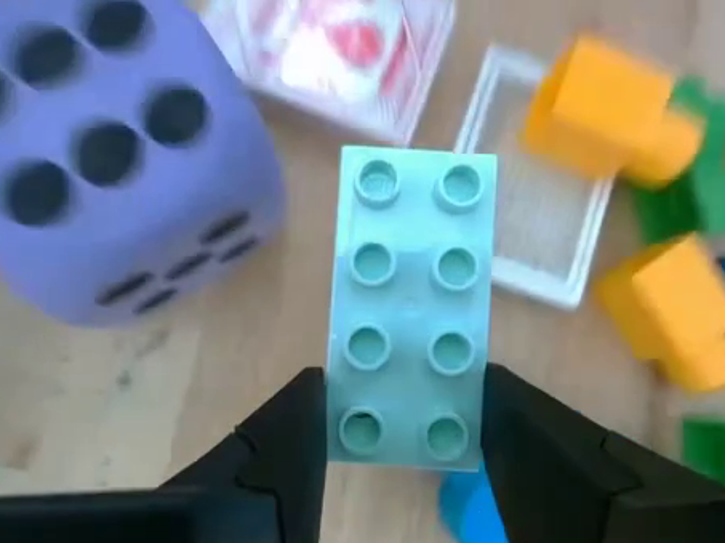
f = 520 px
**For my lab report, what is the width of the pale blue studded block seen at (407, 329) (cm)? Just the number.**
2.9

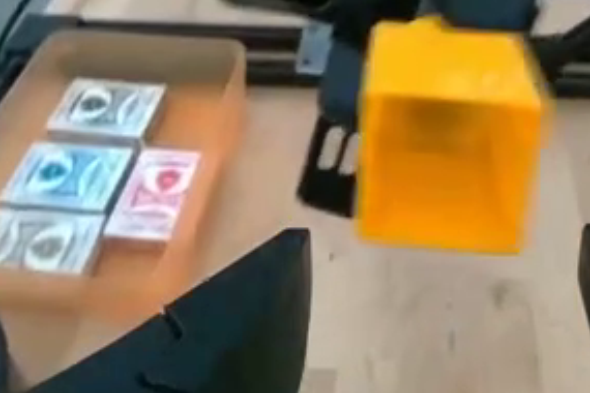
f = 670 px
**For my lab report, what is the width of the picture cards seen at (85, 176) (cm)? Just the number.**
9.0

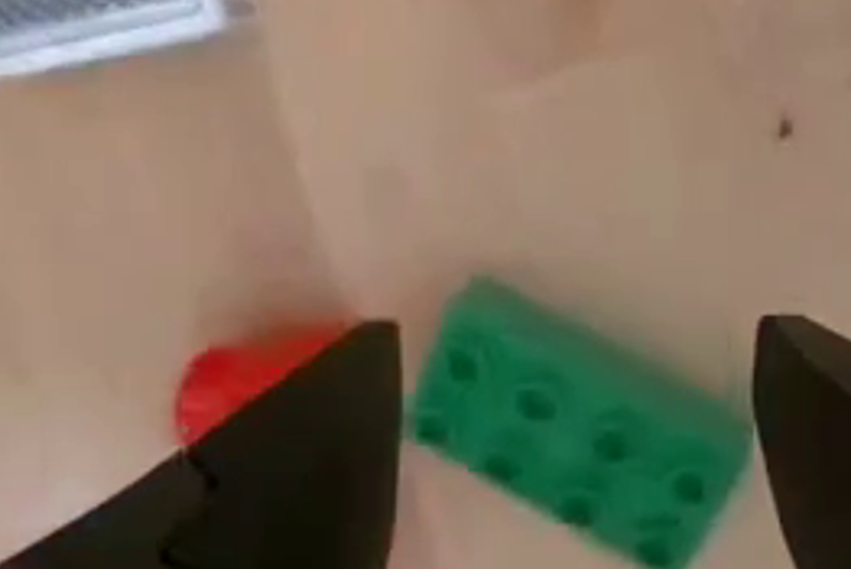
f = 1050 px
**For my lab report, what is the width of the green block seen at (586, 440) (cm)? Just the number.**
3.7

